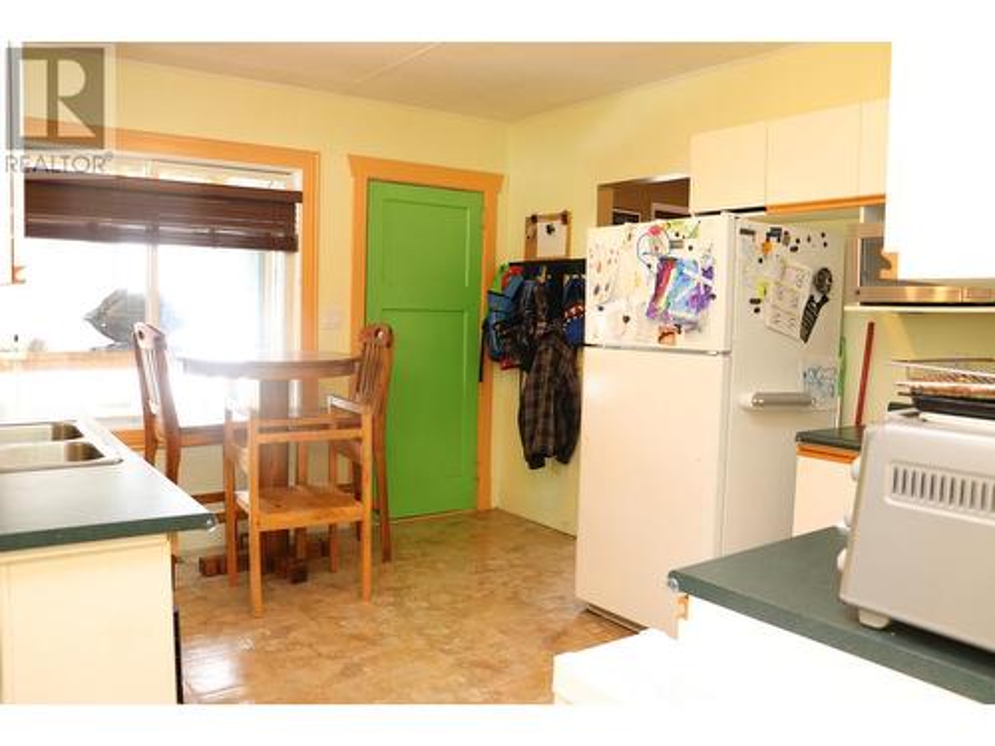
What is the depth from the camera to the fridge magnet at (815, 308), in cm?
301.8
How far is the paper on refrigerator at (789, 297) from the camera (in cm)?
291.8
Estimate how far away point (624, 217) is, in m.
4.826
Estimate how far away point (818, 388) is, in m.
3.095
